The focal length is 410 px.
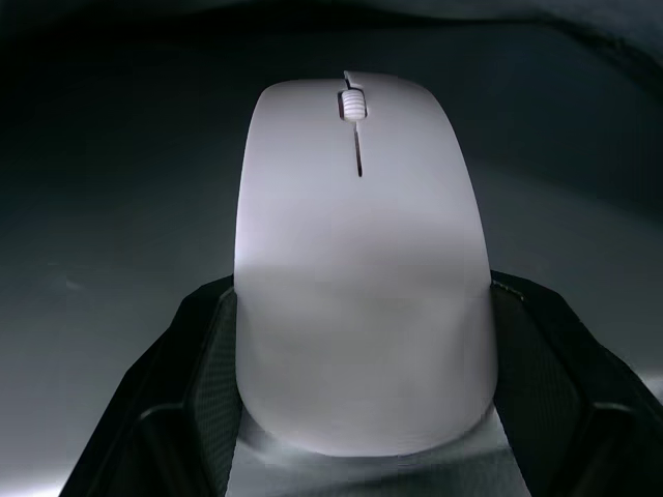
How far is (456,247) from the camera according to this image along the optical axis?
0.282 ft

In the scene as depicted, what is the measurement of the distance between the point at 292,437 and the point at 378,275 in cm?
3.7

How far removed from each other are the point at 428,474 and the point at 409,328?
38mm

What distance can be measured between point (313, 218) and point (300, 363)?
30 millimetres

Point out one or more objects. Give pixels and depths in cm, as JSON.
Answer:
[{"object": "white mouse", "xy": [361, 260], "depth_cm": 8.4}]

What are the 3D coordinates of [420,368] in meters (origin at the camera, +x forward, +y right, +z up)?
(0.079, 0.017, -0.024)

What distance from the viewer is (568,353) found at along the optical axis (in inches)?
2.49

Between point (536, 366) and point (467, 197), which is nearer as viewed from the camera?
point (536, 366)

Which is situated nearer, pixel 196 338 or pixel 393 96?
pixel 196 338

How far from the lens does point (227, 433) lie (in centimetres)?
7.2

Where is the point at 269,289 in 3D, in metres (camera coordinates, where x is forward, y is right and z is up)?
(0.081, -0.012, -0.008)

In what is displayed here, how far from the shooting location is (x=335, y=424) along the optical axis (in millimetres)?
80

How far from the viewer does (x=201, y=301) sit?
0.078m

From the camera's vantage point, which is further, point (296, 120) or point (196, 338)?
point (296, 120)

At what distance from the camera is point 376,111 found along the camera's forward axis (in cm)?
10.6

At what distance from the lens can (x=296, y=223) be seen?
8.8cm

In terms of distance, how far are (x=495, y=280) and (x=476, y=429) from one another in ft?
0.119

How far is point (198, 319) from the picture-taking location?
0.239 feet
